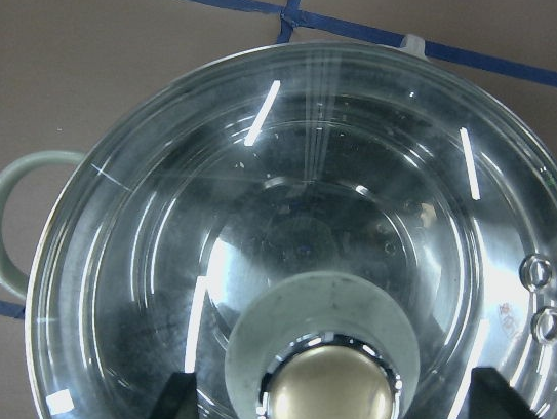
(1) Which object, the spot at x=516, y=118 or the spot at x=466, y=46, has more distance to the camera?
Solution: The spot at x=466, y=46.
(2) Depth-wise, the spot at x=72, y=203 or the spot at x=510, y=104: which comes first?
Solution: The spot at x=72, y=203.
(3) By what amount is the spot at x=307, y=24 deeper than the spot at x=189, y=116 (millimetres)?
Solution: 125 millimetres.
